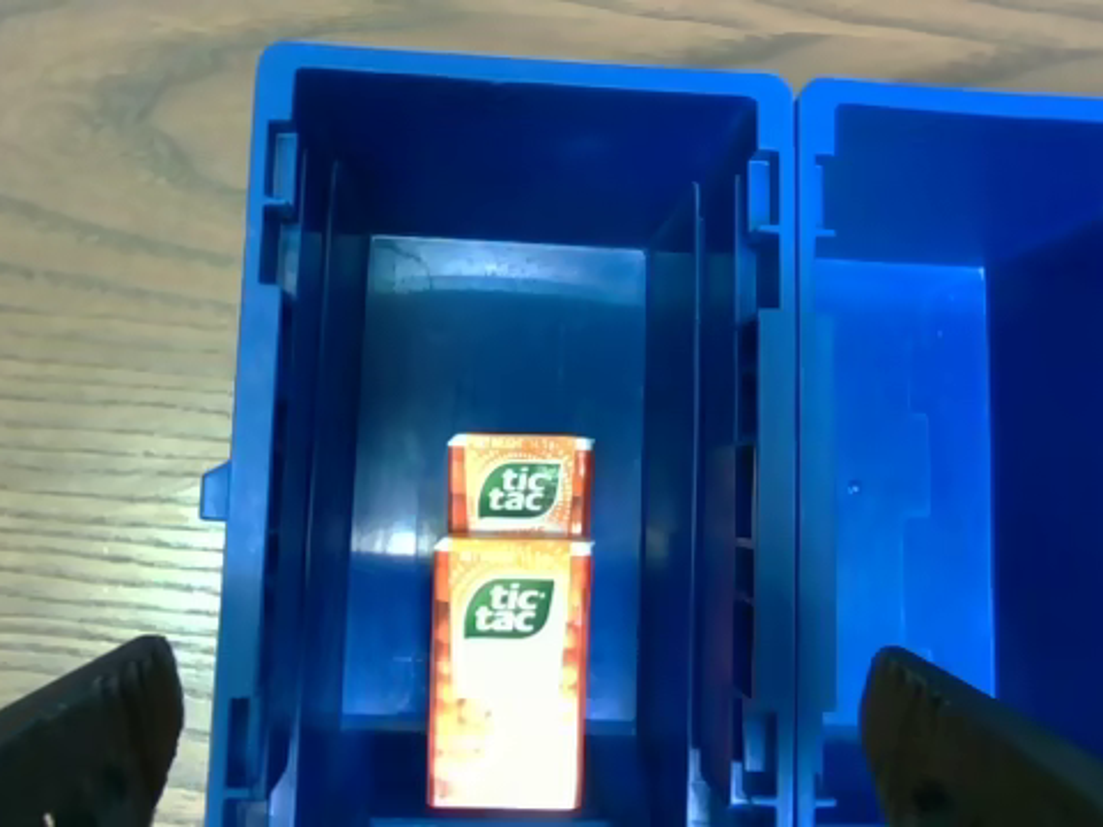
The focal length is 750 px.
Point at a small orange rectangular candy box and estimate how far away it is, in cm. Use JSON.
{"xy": [508, 658], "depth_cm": 15.5}
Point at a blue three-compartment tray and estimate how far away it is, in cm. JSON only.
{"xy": [872, 299], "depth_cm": 21.4}
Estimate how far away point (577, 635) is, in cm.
15.6
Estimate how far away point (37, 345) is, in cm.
20.8
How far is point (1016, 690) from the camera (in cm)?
19.6
